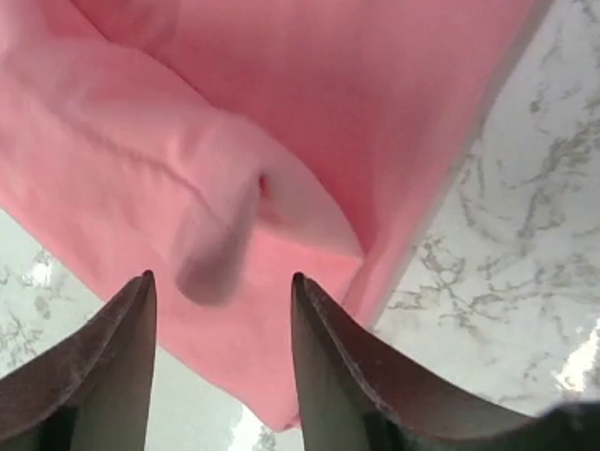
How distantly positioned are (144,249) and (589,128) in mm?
151

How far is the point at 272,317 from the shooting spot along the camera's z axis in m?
0.217

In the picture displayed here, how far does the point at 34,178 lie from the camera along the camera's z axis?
0.250 meters

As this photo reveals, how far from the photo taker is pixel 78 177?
9.06 inches

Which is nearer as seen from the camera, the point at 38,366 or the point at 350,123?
the point at 38,366

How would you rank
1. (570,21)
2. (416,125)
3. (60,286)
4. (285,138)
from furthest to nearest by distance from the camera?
(60,286) > (285,138) > (416,125) > (570,21)

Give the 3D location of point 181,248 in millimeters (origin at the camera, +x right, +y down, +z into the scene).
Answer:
(-38, 7, 202)

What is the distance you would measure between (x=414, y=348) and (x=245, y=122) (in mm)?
89

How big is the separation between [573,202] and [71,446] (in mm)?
137

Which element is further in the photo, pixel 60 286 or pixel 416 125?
pixel 60 286

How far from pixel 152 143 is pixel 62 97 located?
0.046m

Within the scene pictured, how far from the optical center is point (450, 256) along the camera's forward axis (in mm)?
188

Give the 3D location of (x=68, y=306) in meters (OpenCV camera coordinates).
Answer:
(-0.116, 0.041, 0.308)

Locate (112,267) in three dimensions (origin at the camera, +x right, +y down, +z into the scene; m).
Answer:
(-0.075, 0.017, 0.247)

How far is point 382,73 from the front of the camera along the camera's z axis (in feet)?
0.585

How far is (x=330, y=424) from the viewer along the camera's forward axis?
3.72 inches

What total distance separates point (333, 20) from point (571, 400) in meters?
0.128

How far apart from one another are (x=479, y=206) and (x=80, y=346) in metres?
0.118

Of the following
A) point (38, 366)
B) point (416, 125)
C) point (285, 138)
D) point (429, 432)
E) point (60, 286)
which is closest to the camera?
point (429, 432)

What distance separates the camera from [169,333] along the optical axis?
0.798 ft

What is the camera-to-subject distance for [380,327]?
0.688 feet

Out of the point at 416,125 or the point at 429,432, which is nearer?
the point at 429,432

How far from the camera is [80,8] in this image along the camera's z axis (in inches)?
9.12
